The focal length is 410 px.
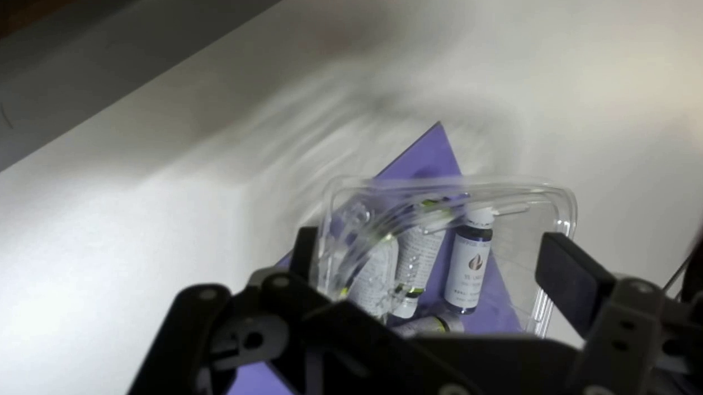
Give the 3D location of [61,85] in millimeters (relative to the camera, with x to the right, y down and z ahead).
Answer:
(-108, -42, 154)

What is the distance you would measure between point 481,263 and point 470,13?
165 millimetres

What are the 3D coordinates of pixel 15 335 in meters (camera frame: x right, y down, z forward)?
(-0.137, 0.057, 0.169)

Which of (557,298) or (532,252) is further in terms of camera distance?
(532,252)

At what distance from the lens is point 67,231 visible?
169 mm

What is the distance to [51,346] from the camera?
17.7cm

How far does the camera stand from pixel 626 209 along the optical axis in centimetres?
44.2

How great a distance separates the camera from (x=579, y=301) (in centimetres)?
13.2

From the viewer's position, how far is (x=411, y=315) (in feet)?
0.864

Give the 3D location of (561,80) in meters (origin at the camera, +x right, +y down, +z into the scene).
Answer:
(0.163, -0.091, 0.317)

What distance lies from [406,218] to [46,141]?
174 mm

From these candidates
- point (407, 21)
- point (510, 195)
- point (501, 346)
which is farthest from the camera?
point (510, 195)

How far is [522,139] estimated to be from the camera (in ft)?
1.021

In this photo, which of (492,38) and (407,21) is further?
(492,38)

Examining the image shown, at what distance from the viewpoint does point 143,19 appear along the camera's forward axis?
0.531 feet

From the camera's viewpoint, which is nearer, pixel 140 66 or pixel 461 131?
pixel 140 66

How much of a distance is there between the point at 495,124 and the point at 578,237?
7.38 inches

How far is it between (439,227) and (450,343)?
0.543 ft

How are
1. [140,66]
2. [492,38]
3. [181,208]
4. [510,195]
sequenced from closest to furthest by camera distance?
[140,66] → [181,208] → [492,38] → [510,195]

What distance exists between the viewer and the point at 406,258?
253mm

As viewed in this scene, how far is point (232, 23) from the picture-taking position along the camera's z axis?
180 mm

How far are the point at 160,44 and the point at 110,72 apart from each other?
22 millimetres

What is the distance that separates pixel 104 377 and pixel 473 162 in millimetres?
249
